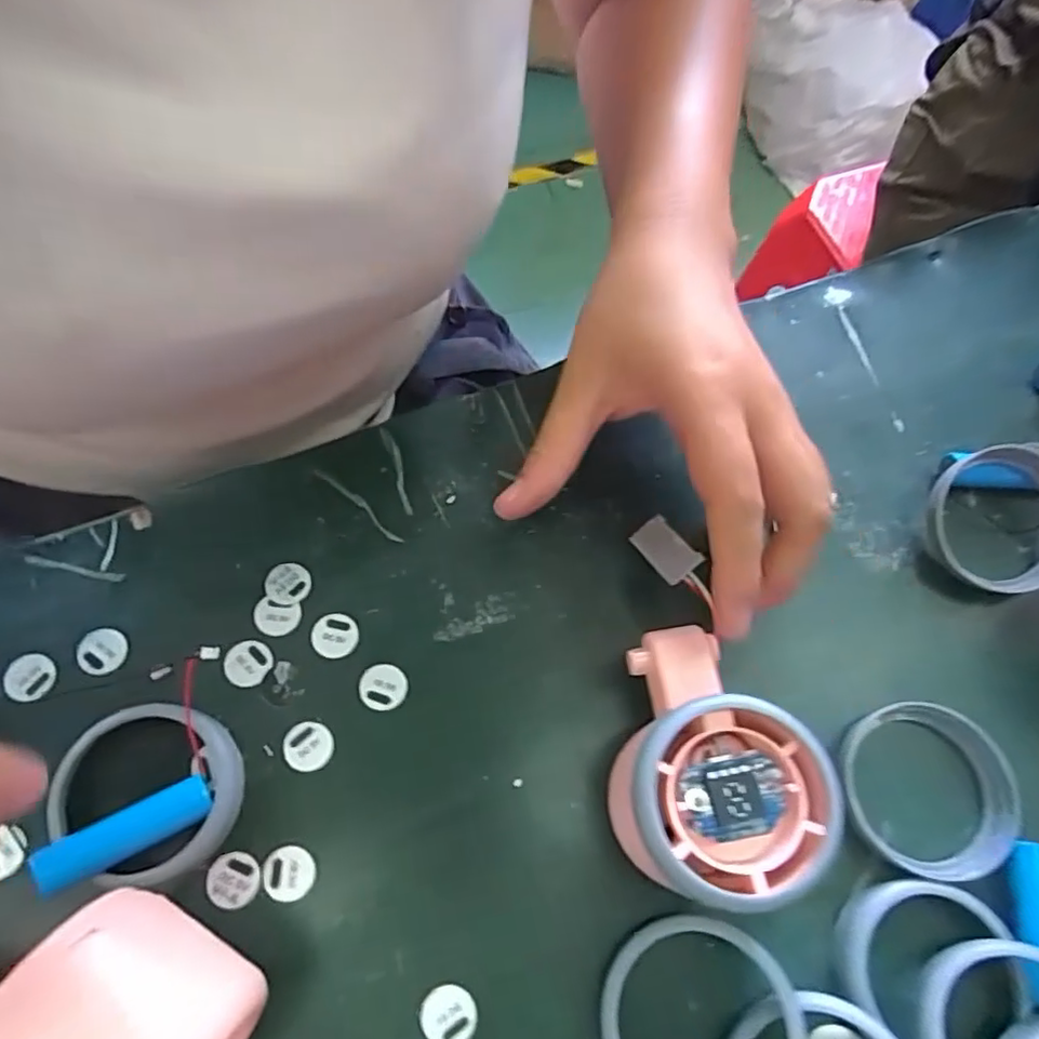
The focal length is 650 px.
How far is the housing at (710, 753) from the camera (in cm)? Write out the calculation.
Edge pixels: (703, 629), (703, 907)
Actual size ≈ 8.9 cm
Apparent size = 907 − 629 = 278 px
Distance = focal length × actual size / apparent size = 650 × 8.9 / 278 = 20.8 cm
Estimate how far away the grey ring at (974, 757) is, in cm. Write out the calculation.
Edge pixels: (842, 792), (1020, 794)
Actual size ≈ 6.2 cm
Apparent size = √((1020 − 842)² + (794 − 792)²) = 178 px
Distance = focal length × actual size / apparent size = 650 × 6.2 / 178 = 22.6 cm
